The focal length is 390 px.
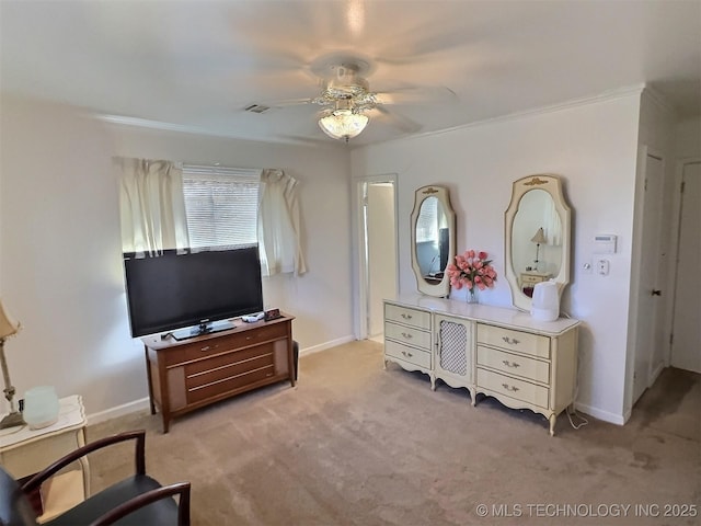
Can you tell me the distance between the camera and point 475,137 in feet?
11.5

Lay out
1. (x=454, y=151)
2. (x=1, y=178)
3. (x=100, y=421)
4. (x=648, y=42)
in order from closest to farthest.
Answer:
1. (x=648, y=42)
2. (x=1, y=178)
3. (x=100, y=421)
4. (x=454, y=151)

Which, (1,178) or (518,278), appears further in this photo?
(518,278)

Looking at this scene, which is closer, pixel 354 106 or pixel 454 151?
pixel 354 106

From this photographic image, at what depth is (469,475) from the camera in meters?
2.37

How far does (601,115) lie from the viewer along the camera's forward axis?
2.75 meters

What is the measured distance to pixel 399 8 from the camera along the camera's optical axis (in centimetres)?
152

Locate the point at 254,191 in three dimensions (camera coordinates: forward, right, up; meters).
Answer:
(3.86, -0.95, 0.71)

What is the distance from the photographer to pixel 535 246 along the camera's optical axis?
3.21 metres

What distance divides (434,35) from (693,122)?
3142mm

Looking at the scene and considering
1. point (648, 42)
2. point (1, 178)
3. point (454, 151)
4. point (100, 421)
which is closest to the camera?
point (648, 42)

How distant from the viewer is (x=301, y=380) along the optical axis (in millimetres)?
3779

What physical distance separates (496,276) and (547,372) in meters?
0.99

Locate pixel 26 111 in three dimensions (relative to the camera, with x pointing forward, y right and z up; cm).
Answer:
(270, -225, 105)

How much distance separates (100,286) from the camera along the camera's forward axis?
3070 millimetres

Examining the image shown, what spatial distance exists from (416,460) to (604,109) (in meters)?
2.74

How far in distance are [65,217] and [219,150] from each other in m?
1.36

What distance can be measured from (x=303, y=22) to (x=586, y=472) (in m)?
2.89

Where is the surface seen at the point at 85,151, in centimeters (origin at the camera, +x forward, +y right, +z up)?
(296, -202, 85)

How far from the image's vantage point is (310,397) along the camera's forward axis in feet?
11.3

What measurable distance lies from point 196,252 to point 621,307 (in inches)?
132

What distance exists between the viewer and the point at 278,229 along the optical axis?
403 centimetres
